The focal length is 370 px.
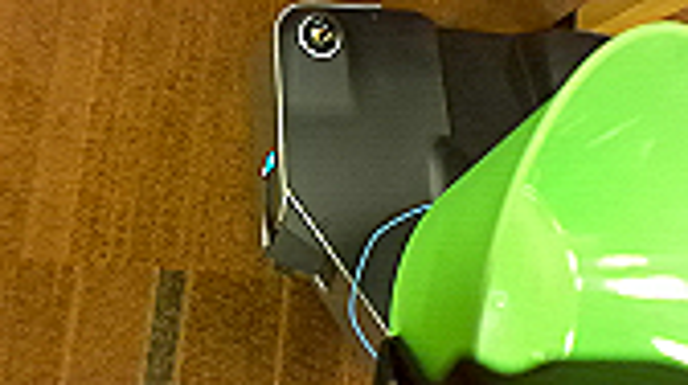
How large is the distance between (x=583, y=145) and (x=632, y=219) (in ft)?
0.133

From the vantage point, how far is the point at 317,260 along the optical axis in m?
0.458

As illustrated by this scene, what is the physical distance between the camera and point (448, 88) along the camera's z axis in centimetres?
54.8

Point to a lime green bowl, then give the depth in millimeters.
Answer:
(554, 227), 175 millimeters

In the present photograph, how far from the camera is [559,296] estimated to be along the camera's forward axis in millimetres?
172

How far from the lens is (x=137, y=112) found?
2.241 feet

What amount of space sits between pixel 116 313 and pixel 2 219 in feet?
0.796

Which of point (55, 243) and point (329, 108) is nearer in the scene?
point (329, 108)

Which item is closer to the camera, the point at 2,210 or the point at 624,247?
the point at 624,247

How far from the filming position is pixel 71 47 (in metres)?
0.666

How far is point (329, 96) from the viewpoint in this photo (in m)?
0.458

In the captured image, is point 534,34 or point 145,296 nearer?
point 534,34

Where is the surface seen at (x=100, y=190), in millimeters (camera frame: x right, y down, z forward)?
(-432, -4, 659)

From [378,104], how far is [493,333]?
1.168 ft

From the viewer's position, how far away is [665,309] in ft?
0.535

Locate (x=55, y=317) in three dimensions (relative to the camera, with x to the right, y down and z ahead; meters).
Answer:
(-0.491, 0.212, 0.632)

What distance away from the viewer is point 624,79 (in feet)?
0.441

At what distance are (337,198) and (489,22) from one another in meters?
0.712
